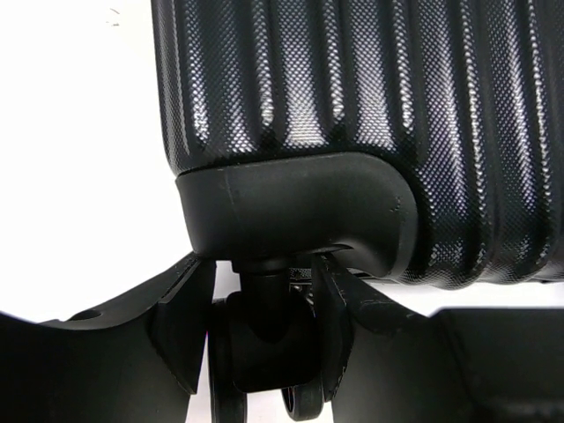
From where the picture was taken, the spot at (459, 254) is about 12.4cm away.
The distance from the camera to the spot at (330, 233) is 12.2cm.
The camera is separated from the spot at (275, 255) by 12.3cm.
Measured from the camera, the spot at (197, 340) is 11.7cm away.
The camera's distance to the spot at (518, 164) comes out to 12.1cm.
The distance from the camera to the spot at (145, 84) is 29.5cm.
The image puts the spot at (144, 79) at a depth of 29.5cm.
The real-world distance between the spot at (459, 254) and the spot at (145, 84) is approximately 27.7cm.
